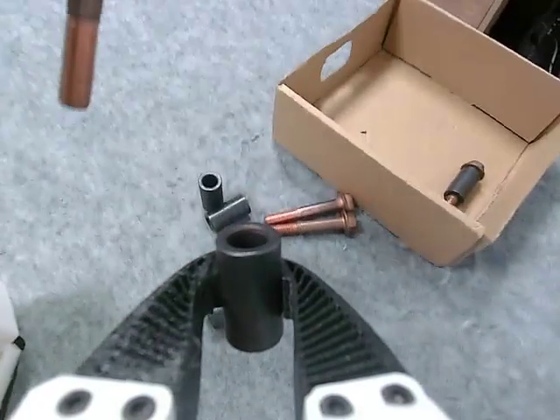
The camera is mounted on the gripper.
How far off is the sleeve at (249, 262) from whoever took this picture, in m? about 0.119 meters
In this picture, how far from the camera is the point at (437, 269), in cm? about 30.6 centimeters
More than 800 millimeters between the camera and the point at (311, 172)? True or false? false
